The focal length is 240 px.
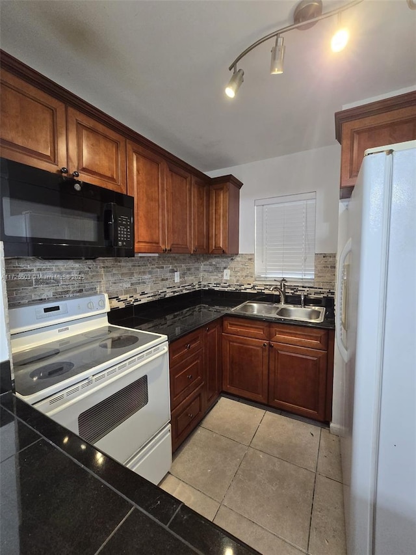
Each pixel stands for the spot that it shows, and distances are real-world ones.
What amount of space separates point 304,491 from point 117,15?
2.66 meters

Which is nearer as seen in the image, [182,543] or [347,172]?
[182,543]

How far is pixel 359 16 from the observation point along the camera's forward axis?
106cm

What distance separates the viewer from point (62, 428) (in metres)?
0.67

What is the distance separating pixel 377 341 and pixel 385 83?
169 cm

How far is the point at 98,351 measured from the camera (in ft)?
4.21

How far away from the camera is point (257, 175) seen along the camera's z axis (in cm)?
267

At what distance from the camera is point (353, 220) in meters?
1.03

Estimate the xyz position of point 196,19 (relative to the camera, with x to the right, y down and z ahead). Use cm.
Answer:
(-5, -115, 105)

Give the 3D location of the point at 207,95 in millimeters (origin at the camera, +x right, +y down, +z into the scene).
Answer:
(-2, -1183, 1537)

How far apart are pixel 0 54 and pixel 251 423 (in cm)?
270

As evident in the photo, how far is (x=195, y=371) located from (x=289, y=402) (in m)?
0.90

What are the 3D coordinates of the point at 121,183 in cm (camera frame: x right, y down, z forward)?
(-59, -65, 162)

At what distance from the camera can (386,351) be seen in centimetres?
72

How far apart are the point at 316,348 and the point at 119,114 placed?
2351 millimetres

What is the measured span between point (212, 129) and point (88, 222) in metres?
1.31

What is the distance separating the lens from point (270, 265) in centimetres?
268

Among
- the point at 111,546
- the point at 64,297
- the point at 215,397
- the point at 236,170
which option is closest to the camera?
the point at 111,546

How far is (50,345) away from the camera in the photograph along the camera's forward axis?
136 centimetres

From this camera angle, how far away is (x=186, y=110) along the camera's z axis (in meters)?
1.71

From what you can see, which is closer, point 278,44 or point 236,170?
point 278,44

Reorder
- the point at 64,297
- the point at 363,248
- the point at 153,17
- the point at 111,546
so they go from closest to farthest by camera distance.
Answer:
1. the point at 111,546
2. the point at 363,248
3. the point at 153,17
4. the point at 64,297

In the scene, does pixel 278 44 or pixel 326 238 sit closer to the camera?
pixel 278 44
